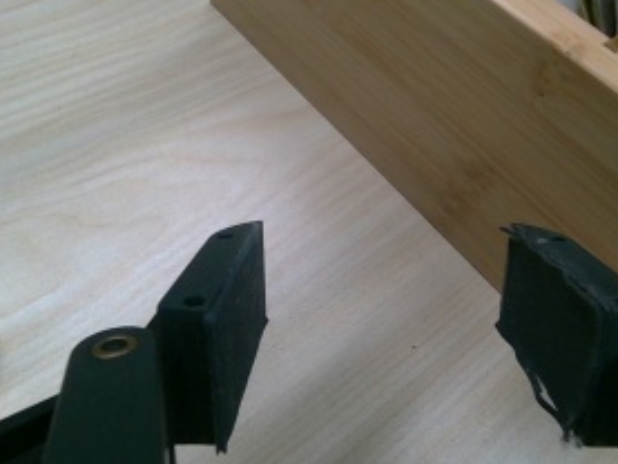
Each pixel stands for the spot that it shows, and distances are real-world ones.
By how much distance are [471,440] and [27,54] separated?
20.1 cm

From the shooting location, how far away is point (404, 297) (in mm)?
143

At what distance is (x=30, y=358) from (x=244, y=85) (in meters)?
0.114

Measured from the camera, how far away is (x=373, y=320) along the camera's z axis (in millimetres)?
139

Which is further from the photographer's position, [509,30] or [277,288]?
[277,288]

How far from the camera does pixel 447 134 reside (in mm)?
130

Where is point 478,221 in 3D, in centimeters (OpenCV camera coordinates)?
(4.9, -0.3, 13.7)

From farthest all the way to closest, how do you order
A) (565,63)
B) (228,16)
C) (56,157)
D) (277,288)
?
(228,16) → (56,157) → (277,288) → (565,63)

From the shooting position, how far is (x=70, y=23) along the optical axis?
0.198 meters

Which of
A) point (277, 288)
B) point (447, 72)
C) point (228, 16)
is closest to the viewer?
point (447, 72)

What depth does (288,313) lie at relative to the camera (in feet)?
0.455

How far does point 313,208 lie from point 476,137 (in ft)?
0.188

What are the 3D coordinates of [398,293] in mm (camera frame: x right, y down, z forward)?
(27, 18, 143)

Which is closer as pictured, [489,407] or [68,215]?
[489,407]

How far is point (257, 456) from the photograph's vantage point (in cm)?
11.9

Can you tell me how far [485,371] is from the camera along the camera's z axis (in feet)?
0.433

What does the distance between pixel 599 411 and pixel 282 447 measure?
0.077 m

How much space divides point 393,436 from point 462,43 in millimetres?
98

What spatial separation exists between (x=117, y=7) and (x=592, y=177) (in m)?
0.193

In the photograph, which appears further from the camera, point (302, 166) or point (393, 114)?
point (302, 166)

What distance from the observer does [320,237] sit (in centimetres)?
15.2

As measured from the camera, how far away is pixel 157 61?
0.622 feet

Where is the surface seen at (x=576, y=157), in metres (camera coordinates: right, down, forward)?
(0.058, -0.016, 0.100)
